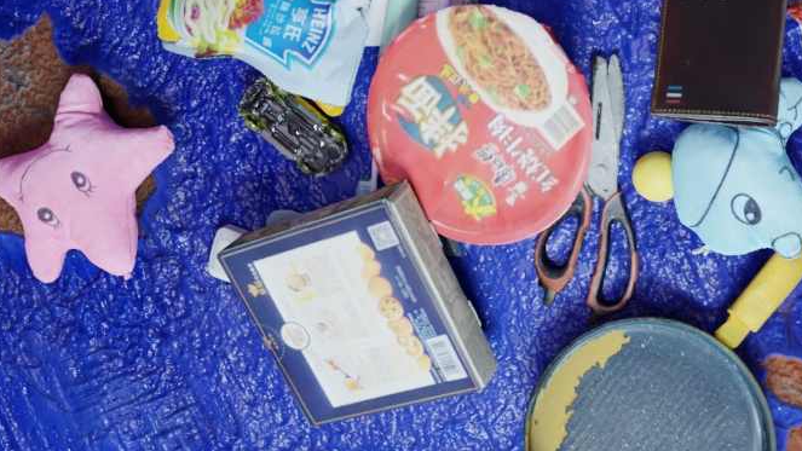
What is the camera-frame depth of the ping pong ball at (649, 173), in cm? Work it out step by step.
Edges: (654, 151), (655, 202)
Physical span across the line of sight ≈ 4.1 cm
Span in pixels = √((655 − 654)² + (202 − 151)²) = 51 px
Focal length ≈ 1110 px
Distance from the camera = focal length × physical span ÷ span in pixels = 1110 × 4.1 ÷ 51 = 89.2 cm
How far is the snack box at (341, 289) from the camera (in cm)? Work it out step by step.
Edges: (314, 210), (409, 404)
Physical span across the line of sight ≈ 18.0 cm
Span in pixels = √((409 − 314)² + (404 − 210)²) = 216 px
Distance from the camera = focal length × physical span ÷ span in pixels = 1110 × 18.0 ÷ 216 = 92.5 cm
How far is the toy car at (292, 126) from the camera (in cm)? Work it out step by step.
Edges: (246, 88), (342, 165)
Physical span across the line of sight ≈ 10.7 cm
Span in pixels = √((342 − 246)² + (165 − 88)²) = 123 px
Distance from the camera = focal length × physical span ÷ span in pixels = 1110 × 10.7 ÷ 123 = 96.6 cm
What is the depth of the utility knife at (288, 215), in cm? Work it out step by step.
Edges: (268, 215), (461, 248)
Physical span across the line of sight ≈ 17.1 cm
Span in pixels = √((461 − 268)² + (248 − 215)²) = 196 px
Distance from the camera = focal length × physical span ÷ span in pixels = 1110 × 17.1 ÷ 196 = 96.8 cm
